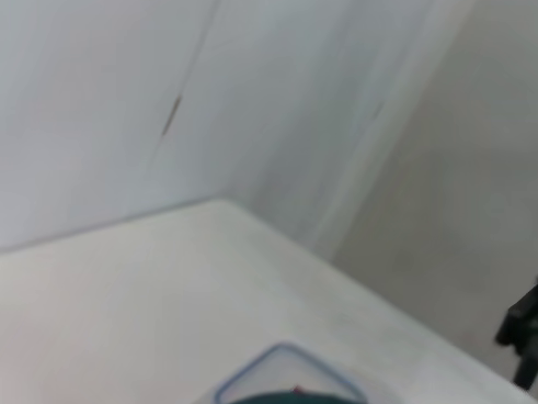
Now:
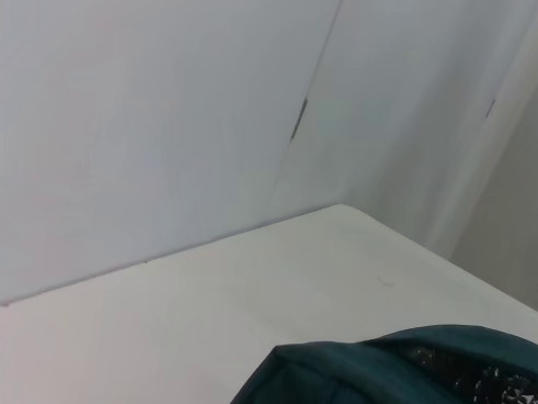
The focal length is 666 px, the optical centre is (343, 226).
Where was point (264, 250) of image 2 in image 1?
[127, 247]
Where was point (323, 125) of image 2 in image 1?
[199, 121]
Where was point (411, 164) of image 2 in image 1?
[295, 160]
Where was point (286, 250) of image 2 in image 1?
[151, 247]
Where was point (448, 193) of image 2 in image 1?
[335, 188]
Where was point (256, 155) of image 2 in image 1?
[122, 149]
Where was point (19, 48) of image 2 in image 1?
out of view
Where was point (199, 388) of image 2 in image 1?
[34, 398]
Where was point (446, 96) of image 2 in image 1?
[333, 95]
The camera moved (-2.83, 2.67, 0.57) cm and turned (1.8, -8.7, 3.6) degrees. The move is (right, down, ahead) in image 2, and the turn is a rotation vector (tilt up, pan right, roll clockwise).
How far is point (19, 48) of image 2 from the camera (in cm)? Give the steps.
Same point in image 1: out of view, so can't triangulate
Estimated depth ≈ 36.6 cm
